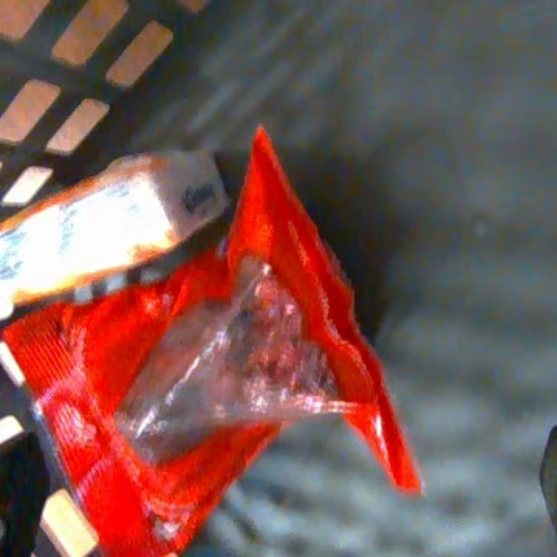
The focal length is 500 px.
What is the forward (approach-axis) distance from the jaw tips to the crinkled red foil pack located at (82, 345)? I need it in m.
0.09 m.
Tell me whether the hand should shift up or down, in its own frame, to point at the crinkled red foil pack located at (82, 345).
Down.
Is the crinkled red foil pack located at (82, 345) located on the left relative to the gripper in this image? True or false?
True.
